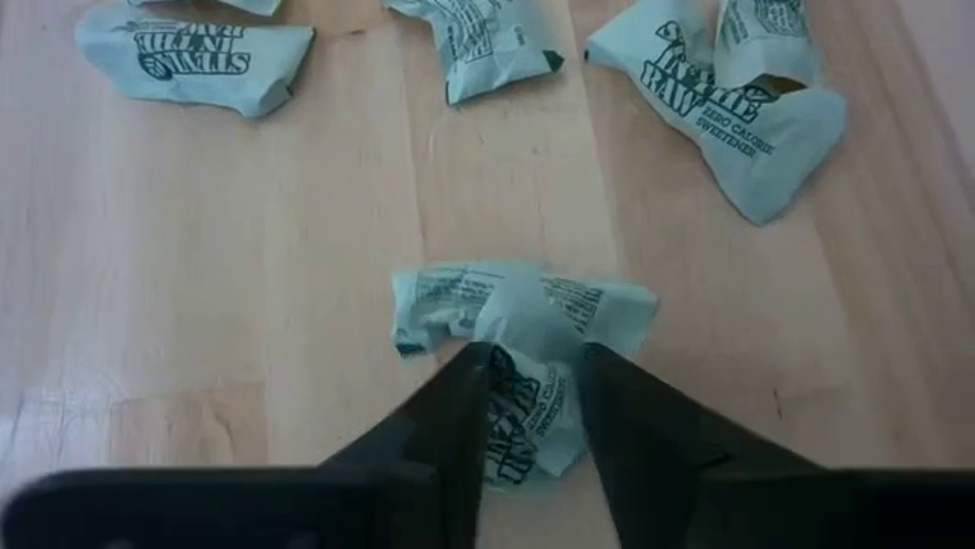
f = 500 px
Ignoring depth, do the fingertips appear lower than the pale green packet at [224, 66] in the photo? Yes.
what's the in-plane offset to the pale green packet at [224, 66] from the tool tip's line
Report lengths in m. Approximately 0.08 meters left and 0.06 meters up.
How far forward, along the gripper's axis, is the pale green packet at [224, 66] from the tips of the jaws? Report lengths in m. I'd say 0.04 meters.
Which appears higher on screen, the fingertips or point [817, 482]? In the shot, the fingertips appear higher than point [817, 482].
